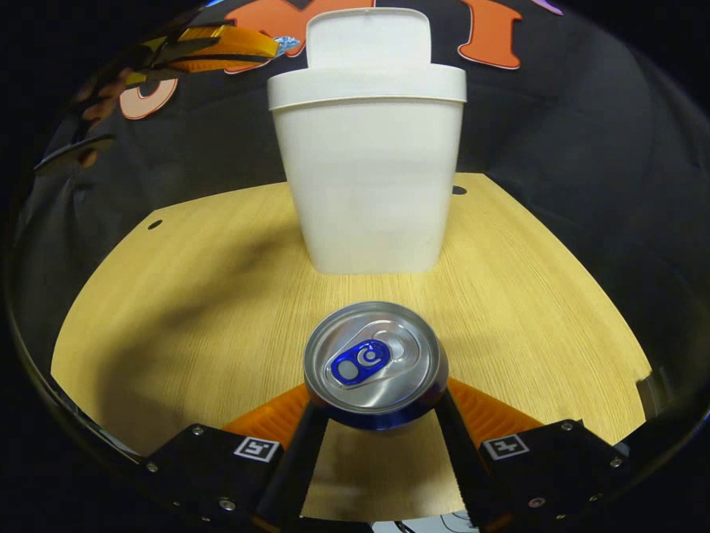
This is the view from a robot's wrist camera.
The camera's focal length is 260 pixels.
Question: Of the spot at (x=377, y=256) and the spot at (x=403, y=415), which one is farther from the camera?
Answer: The spot at (x=377, y=256).

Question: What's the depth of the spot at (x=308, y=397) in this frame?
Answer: Approx. 0.111m.

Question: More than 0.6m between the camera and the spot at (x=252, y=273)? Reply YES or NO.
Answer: NO.

